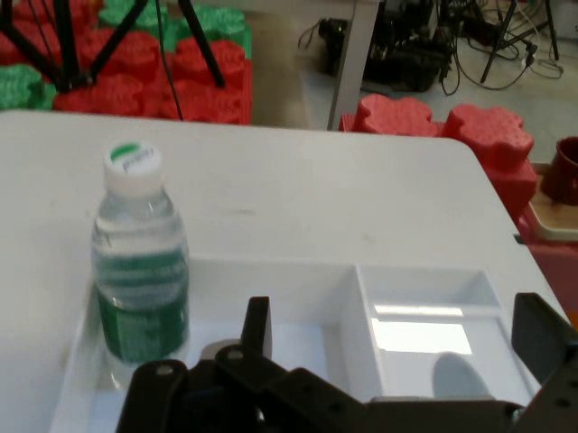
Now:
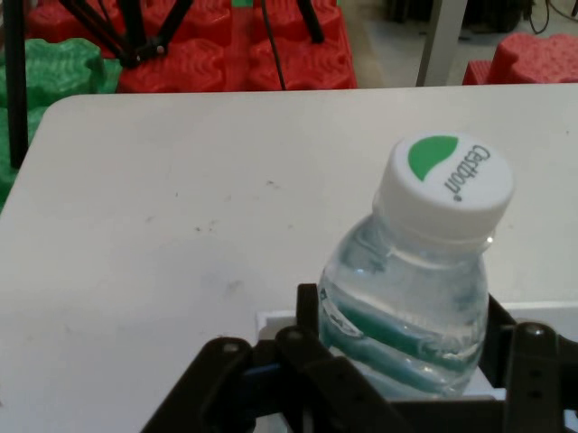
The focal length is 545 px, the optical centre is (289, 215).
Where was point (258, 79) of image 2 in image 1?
[167, 111]
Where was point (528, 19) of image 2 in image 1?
[441, 82]
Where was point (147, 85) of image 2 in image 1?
[75, 107]
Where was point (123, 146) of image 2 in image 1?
[42, 150]
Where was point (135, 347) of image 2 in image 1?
[27, 282]
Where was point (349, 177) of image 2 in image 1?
[207, 185]
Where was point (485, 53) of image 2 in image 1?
hidden
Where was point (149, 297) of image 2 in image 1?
[42, 252]
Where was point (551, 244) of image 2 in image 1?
[332, 239]
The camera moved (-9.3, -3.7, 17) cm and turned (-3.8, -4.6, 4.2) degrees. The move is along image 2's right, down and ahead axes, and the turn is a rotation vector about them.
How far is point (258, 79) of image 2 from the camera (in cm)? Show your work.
Same point in image 1: (167, 111)
Lens distortion: small
Without the rotation = (167, 111) rotated by (3.8, 4.6, -4.2) degrees = (202, 83)
Disparity in x = 202 - 258 = -56 px
Pixels from centre = 202 - 289 = -87 px
Depth = (focal length · move right - pixels from centre · move ahead) / disparity = (545 · (-9.3) - (-87) · 17) / (-56) = (-5068.5 - (-1479)) / (-56) = -3589.5 / (-56) = 64.1 cm
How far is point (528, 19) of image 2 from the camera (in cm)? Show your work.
Same point in image 1: (441, 82)
Lens distortion: small
Without the rotation = (441, 82) rotated by (3.8, 4.6, -4.2) degrees = (481, 26)
Disparity in x = 481 - 528 = -47 px
Pixels from centre = 481 - 289 = 192 px
Depth = (focal length · move right - pixels from centre · move ahead) / disparity = (545 · (-9.3) - 192 · 17) / (-47) = (-5068.5 - 3264) / (-47) = -8332.5 / (-47) = 177.3 cm
